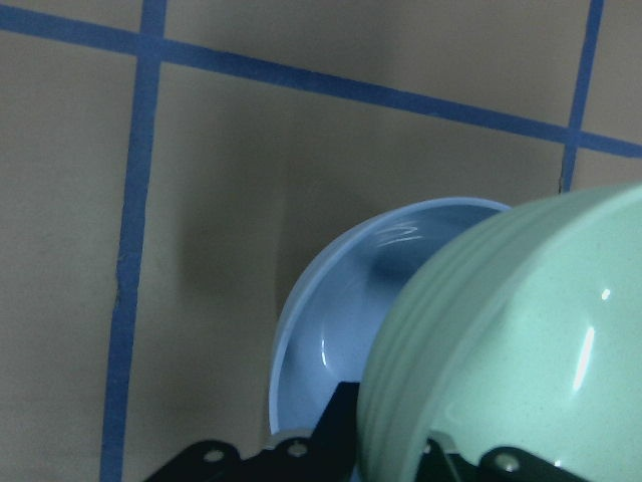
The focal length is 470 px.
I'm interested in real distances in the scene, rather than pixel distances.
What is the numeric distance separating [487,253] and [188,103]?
157mm

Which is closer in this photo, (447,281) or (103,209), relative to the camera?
(447,281)

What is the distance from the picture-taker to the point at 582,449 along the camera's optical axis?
0.166 meters

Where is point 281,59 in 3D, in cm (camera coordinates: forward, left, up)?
(22.3, 2.0, 8.8)

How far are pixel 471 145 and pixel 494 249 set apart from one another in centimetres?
16.2

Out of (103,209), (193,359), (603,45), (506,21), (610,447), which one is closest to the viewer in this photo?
(610,447)

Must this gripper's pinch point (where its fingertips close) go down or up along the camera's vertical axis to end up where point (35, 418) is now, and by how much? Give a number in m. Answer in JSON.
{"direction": "down", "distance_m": 0.023}

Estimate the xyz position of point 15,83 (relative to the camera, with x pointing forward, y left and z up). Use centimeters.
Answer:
(19.2, 12.8, 6.6)

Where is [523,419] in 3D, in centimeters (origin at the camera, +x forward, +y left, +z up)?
(16.6, -7.1, -6.3)

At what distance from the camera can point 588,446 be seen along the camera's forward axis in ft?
0.544

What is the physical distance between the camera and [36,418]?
0.698 ft

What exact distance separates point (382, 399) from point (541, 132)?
0.222m

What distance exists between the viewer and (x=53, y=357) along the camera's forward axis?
0.211 m

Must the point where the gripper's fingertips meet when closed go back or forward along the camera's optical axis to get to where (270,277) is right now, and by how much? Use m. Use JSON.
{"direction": "forward", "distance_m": 0.076}

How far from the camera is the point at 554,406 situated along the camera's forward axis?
0.167 m

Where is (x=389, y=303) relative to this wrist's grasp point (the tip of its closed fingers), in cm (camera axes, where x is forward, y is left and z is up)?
(8.2, -2.2, 2.6)

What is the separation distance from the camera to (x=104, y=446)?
0.734ft

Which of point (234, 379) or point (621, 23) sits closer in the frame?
point (234, 379)

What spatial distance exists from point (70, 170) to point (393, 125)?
0.512 ft

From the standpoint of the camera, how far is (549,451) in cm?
16.7

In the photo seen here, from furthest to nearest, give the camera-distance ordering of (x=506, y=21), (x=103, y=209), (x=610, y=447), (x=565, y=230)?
(x=506, y=21) → (x=103, y=209) → (x=610, y=447) → (x=565, y=230)

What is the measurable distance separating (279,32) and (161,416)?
195 mm

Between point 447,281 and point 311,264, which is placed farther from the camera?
point 311,264

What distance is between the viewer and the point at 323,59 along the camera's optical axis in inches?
9.02

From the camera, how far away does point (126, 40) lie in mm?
202

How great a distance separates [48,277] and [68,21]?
4.33 inches

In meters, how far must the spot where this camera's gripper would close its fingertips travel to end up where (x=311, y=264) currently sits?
0.082
